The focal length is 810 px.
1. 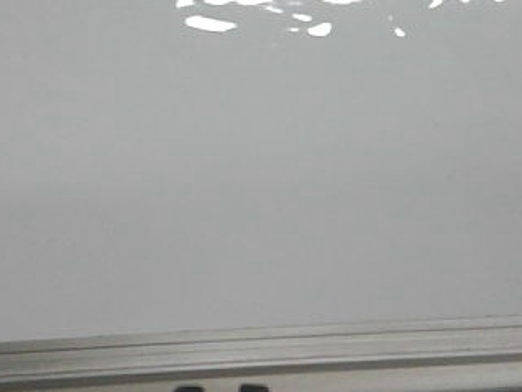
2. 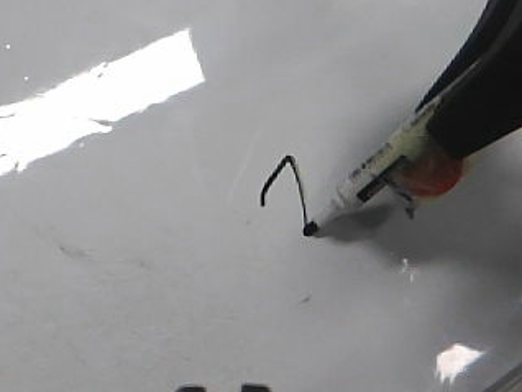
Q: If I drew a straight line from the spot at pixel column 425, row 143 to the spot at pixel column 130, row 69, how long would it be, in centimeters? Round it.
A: roughly 14 cm
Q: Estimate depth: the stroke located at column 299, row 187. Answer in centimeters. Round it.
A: roughly 38 cm
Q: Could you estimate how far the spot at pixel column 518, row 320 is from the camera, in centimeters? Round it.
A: roughly 40 cm
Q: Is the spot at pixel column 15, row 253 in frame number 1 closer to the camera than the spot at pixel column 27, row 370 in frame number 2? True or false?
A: true
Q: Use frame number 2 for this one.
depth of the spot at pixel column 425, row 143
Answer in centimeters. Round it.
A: roughly 34 cm
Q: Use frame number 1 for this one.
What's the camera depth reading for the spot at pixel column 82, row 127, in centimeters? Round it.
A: roughly 19 cm
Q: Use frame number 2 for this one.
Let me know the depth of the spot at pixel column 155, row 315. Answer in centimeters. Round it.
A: roughly 33 cm
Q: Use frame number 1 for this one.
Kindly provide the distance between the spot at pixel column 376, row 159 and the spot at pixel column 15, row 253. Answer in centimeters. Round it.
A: roughly 9 cm
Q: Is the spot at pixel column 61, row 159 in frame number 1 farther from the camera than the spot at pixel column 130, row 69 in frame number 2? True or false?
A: false
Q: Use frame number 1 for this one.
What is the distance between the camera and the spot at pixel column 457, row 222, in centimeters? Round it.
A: roughly 20 cm
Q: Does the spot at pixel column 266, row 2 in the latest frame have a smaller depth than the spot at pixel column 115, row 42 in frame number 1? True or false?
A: false
